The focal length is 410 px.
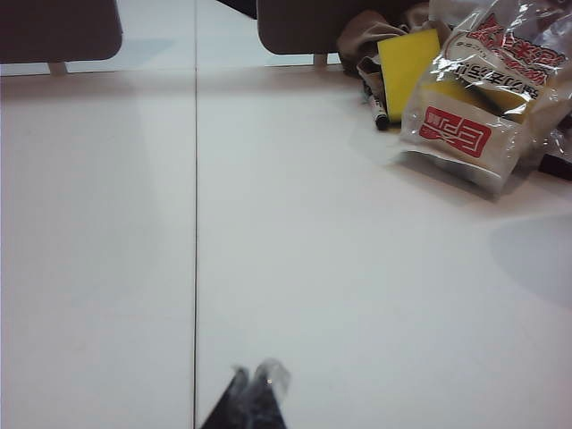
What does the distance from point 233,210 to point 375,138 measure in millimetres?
208

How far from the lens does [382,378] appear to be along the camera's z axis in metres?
0.23

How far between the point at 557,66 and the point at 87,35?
580 mm

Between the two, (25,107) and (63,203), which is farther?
(25,107)

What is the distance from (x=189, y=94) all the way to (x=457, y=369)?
1.564 feet

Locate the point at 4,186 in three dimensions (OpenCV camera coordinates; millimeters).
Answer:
(-258, -24, 367)

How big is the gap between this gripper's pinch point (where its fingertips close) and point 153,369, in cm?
15.4

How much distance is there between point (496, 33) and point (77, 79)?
0.55m

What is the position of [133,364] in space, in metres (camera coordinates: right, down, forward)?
(-0.088, 0.084, 0.228)

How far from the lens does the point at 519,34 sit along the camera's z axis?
15.41 inches

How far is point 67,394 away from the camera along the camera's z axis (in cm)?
21.3

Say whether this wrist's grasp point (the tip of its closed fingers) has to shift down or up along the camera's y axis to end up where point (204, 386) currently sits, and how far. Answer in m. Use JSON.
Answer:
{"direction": "down", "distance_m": 0.056}

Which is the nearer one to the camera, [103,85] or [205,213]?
[205,213]

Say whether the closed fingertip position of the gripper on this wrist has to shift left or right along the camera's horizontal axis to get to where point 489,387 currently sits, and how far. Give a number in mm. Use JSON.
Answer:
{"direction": "right", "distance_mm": 117}

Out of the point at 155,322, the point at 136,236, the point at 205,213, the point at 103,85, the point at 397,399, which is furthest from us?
the point at 103,85

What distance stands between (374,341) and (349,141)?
0.27 meters

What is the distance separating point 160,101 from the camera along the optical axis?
537mm

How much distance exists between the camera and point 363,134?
0.48 meters

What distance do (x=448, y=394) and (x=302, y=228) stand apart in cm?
15.9

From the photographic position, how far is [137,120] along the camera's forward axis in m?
0.49

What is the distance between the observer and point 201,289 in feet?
0.90

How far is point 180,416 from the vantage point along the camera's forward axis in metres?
0.20

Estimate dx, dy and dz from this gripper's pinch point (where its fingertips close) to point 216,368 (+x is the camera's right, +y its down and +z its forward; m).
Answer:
(-0.032, 0.049, 0.131)

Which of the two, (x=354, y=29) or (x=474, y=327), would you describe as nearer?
(x=474, y=327)

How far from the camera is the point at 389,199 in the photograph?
368mm

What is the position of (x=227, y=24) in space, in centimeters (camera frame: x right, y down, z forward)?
(-14.0, -41.6, 90.0)

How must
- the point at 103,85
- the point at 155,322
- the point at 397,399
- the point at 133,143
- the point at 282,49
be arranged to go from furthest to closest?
the point at 282,49
the point at 103,85
the point at 133,143
the point at 155,322
the point at 397,399
